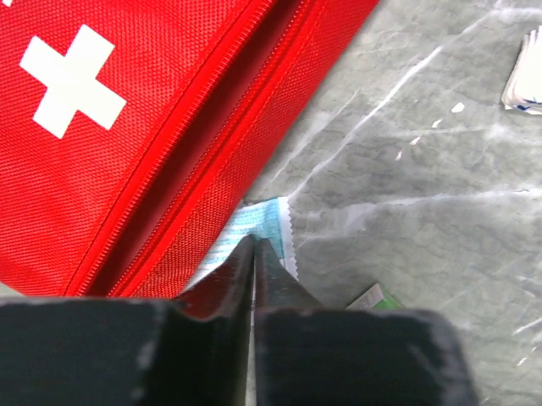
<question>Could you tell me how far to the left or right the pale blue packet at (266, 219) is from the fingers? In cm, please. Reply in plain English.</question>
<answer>0.4 cm to the right, more or less.</answer>
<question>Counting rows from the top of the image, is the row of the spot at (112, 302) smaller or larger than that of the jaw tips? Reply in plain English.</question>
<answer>The row number is larger for the spot at (112, 302).</answer>
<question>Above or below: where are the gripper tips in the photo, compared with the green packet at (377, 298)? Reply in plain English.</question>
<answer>In the photo, the gripper tips are above the green packet at (377, 298).</answer>
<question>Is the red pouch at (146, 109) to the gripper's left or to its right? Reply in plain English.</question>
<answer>Confirmed: left.</answer>
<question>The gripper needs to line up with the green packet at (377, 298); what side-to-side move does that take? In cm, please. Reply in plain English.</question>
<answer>5.3 cm to the right or so.</answer>
